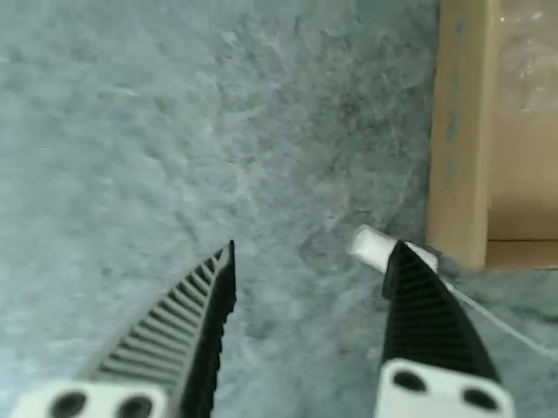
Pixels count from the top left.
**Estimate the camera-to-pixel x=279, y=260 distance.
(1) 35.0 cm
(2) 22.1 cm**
2

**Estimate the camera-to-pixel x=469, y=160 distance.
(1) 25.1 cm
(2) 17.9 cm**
2

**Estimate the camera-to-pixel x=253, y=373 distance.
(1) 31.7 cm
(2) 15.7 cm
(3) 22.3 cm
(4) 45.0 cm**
3

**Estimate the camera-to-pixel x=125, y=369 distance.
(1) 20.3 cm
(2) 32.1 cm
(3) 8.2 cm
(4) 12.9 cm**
3

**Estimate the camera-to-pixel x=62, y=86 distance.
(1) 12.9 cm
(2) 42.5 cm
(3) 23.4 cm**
3

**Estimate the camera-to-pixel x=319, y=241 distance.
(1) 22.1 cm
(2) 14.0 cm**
1

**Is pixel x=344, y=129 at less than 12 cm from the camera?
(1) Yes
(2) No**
2

